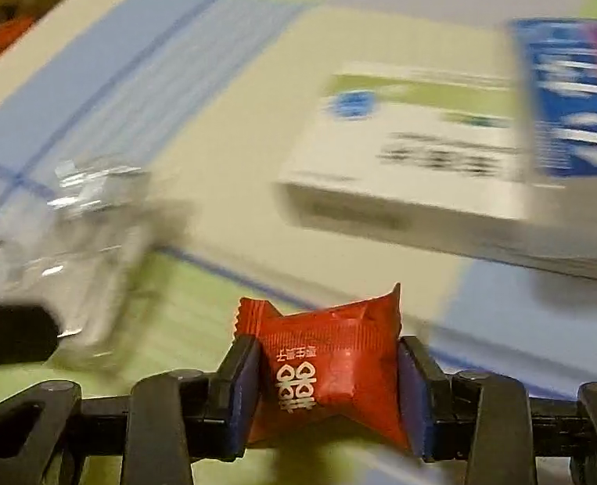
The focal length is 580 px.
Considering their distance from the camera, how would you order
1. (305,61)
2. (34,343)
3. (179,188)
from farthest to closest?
(305,61) > (179,188) > (34,343)

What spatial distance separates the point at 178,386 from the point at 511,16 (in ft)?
0.861

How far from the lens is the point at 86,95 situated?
306mm

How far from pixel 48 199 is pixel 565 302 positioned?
0.223m

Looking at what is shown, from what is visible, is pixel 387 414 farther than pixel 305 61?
No

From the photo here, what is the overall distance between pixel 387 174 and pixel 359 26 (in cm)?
13.7

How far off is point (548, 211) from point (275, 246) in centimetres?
10.2

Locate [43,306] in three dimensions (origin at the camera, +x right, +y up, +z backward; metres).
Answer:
(-0.072, -0.019, -0.155)

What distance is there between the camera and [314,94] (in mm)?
264

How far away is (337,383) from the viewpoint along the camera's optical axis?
12.9 cm

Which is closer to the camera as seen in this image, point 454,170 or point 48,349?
point 48,349

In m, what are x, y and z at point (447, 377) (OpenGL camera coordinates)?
(0.028, -0.026, -0.106)

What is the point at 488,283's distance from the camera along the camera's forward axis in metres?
0.185

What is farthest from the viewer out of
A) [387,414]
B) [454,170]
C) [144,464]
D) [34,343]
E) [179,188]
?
[179,188]

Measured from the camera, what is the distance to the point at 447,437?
9.5 centimetres

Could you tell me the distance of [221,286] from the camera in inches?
8.20

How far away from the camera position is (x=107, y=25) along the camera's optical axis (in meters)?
0.355

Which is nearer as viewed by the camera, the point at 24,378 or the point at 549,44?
the point at 549,44

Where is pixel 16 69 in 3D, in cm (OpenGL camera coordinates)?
(-19.0, 11.3, -34.8)

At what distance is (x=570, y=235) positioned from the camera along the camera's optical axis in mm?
144

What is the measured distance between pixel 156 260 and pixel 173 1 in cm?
21.0

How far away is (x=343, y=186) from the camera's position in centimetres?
19.1

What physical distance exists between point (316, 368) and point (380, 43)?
0.198 m
